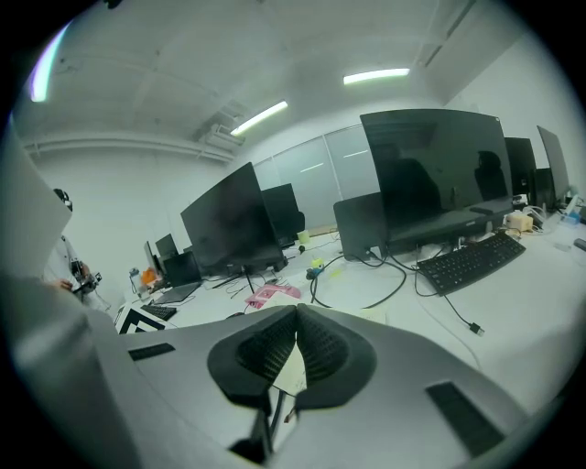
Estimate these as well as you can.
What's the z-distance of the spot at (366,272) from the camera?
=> About 17.8 in from the camera.
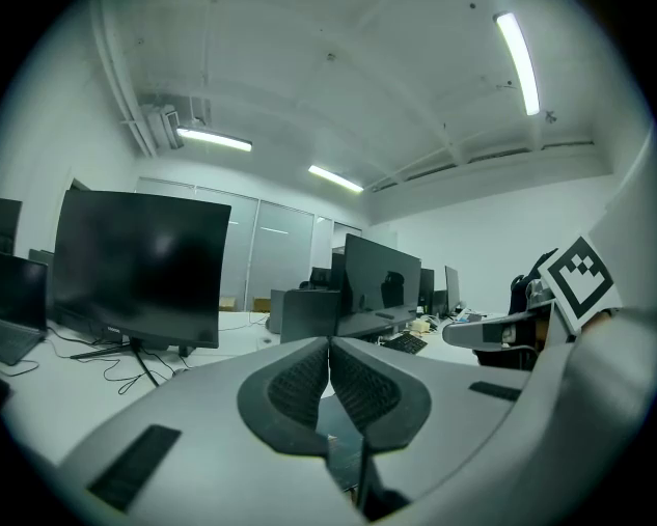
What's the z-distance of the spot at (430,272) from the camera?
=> About 60.9 in from the camera.
